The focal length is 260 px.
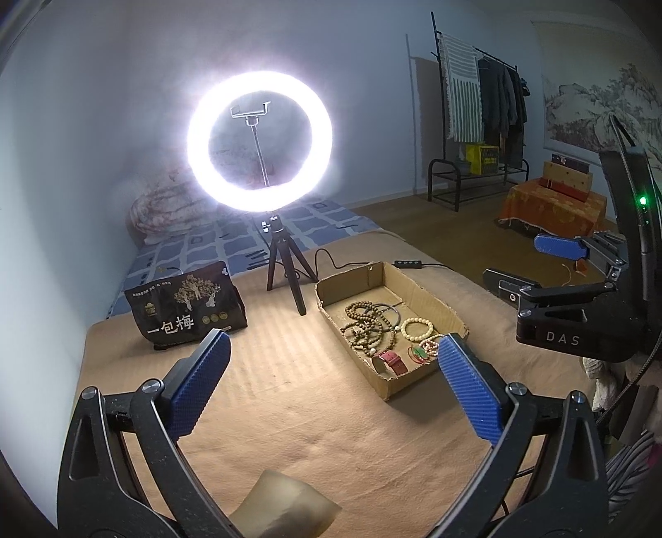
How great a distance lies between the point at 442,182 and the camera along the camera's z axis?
2321 millimetres

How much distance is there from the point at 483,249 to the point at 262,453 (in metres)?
1.455

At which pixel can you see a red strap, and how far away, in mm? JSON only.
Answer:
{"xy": [393, 361], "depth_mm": 316}

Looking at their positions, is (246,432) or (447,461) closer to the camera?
(447,461)

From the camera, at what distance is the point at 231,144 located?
3.660 feet

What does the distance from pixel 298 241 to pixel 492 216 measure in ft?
5.297

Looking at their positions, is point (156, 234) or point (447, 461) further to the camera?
point (156, 234)

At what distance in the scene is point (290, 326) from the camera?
0.490 m

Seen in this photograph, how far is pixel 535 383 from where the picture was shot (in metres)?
0.282

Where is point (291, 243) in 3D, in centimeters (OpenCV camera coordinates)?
(-8.6, -3.8, 53.4)

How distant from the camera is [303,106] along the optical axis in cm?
38.6

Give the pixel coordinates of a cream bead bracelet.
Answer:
(418,329)

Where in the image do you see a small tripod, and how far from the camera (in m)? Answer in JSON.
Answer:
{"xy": [286, 265], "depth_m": 0.513}

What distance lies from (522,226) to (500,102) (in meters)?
1.158

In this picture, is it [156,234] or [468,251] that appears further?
[468,251]

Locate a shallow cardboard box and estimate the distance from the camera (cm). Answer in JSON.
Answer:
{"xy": [439, 308], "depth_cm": 41.3}

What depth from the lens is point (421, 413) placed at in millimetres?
297

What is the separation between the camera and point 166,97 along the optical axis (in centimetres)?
108.1

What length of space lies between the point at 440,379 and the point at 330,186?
173.1 centimetres

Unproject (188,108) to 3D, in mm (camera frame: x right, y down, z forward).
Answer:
(-892, -946, 1184)

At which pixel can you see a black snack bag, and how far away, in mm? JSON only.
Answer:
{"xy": [186, 315], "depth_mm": 442}

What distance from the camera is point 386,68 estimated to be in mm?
1609
